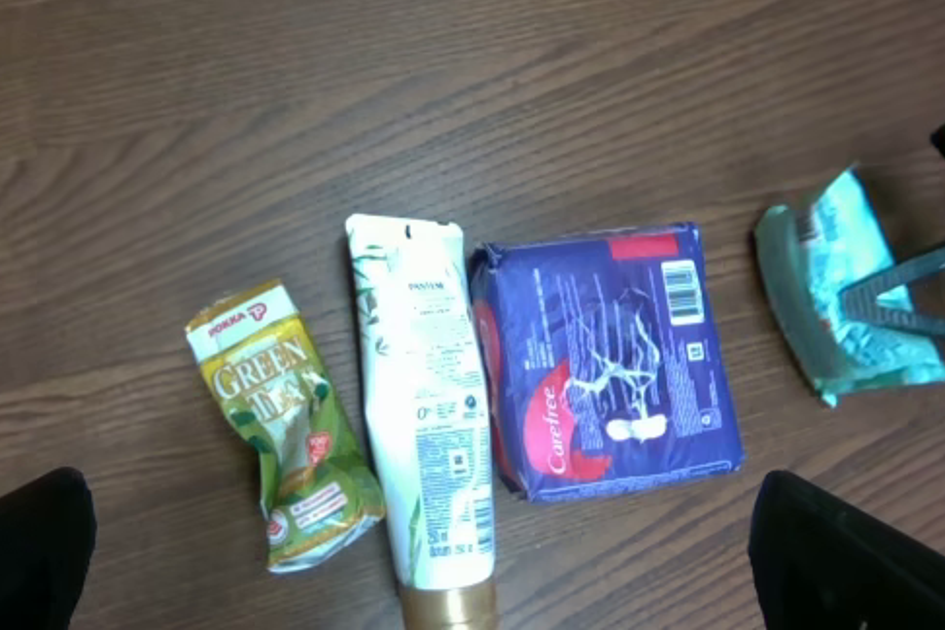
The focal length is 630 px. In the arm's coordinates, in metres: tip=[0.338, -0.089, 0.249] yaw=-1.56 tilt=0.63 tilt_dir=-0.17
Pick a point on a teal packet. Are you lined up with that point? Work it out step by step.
Teal packet: pixel (823, 249)
Going straight down, the gripper lands at: (351, 422)
Offset right in the picture ≈ 0.257 m
Offset up in the picture ≈ 0.093 m
Picture right, in the arm's axes = (cos(yaw), sin(yaw)) = (cos(-1.56), sin(-1.56)) = (0.011, -1.000)
Picture up, in the arm's axes = (-sin(yaw), cos(yaw)) = (1.000, 0.011)
Move = offset right × picture right + offset up × picture up = 0.257 × (0.011, -1.000) + 0.093 × (1.000, 0.011) = (0.096, -0.256) m
New position = tip + move = (0.338, -0.089) + (0.096, -0.256) = (0.434, -0.345) m
Length of the move = √(0.096² + (-0.256)²) = 0.273 m
Lined up (within 0.02 m)? 0.273 ≥ 0.02, so no
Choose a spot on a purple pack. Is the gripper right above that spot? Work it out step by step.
Purple pack: pixel (615, 424)
Going straight down, the gripper lands at: (351, 422)
Offset right in the picture ≈ 0.127 m
Offset up in the picture ≈ 0.000 m
Picture right, in the arm's axes = (cos(yaw), sin(yaw)) = (cos(-1.56), sin(-1.56)) = (0.011, -1.000)
Picture up, in the arm's axes = (-sin(yaw), cos(yaw)) = (1.000, 0.011)
Move = offset right × picture right + offset up × picture up = 0.127 × (0.011, -1.000) + 0.000 × (1.000, 0.011) = (0.001, -0.127) m
New position = tip + move = (0.338, -0.089) + (0.001, -0.127) = (0.339, -0.216) m
Length of the move = √(0.001² + (-0.127)²) = 0.127 m
Lined up (within 0.02 m)? 0.127 ≥ 0.02, so no
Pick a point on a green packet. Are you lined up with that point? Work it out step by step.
Green packet: pixel (321, 500)
Going straight down, the gripper lands at: (351, 422)
Offset right in the picture ≈ -0.013 m
Offset up in the picture ≈ -0.033 m
Picture right, in the arm's axes = (cos(yaw), sin(yaw)) = (cos(-1.56), sin(-1.56)) = (0.011, -1.000)
Picture up, in the arm's axes = (-sin(yaw), cos(yaw)) = (1.000, 0.011)
Move = offset right × picture right + offset up × picture up = -0.013 × (0.011, -1.000) + (-0.033) × (1.000, 0.011) = (-0.033, 0.013) m
New position = tip + move = (0.338, -0.089) + (-0.033, 0.013) = (0.305, -0.076) m
Length of the move = √((-0.033)² + 0.013²) = 0.035 m
Lined up (within 0.02 m)? 0.035 ≥ 0.02, so no
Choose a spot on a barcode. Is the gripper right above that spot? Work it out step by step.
Barcode: pixel (685, 298)
Going straight down, the gripper lands at: (351, 422)
Offset right in the picture ≈ 0.167 m
Offset up in the picture ≈ 0.062 m
Picture right, in the arm's axes = (cos(yaw), sin(yaw)) = (cos(-1.56), sin(-1.56)) = (0.011, -1.000)
Picture up, in the arm's axes = (-sin(yaw), cos(yaw)) = (1.000, 0.011)
Move = offset right × picture right + offset up × picture up = 0.167 × (0.011, -1.000) + 0.062 × (1.000, 0.011) = (0.064, -0.166) m
New position = tip + move = (0.338, -0.089) + (0.064, -0.166) = (0.402, -0.255) m
Length of the move = √(0.064² + (-0.166)²) = 0.178 m
Lined up (within 0.02 m)? 0.178 ≥ 0.02, so no
